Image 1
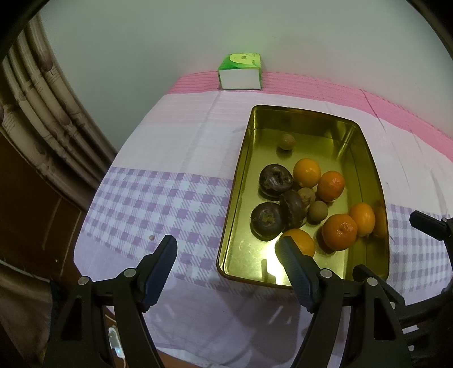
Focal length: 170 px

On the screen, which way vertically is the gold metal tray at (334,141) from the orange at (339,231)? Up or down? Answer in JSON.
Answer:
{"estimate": "up"}
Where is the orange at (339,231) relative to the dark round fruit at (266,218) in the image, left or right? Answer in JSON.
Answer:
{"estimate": "right"}
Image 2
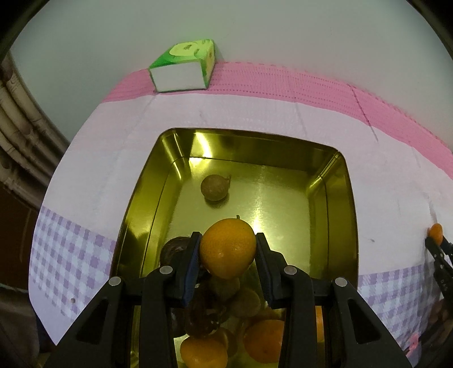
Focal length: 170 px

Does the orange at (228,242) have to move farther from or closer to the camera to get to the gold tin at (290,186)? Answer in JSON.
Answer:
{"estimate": "farther"}
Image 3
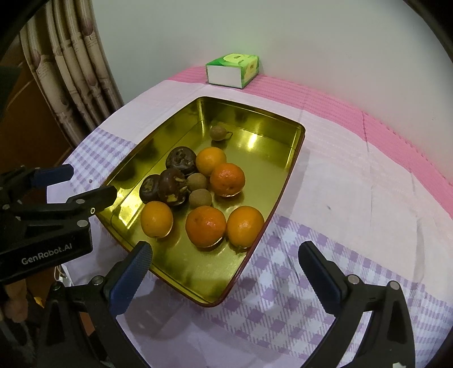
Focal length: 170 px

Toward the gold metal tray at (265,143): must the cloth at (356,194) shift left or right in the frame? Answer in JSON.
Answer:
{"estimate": "left"}
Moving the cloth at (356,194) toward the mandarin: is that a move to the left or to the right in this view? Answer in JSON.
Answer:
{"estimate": "left"}
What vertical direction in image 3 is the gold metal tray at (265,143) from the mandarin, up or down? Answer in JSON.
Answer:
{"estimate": "up"}
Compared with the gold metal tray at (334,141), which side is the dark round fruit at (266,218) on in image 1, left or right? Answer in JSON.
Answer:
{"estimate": "left"}
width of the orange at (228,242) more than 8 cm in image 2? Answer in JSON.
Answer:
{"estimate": false}
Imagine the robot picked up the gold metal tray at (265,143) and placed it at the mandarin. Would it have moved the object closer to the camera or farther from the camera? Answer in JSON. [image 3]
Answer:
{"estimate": "closer"}
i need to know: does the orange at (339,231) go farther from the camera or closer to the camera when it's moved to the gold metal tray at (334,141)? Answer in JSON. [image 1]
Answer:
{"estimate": "farther"}
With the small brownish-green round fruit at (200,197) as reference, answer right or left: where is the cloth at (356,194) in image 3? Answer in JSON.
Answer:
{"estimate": "right"}
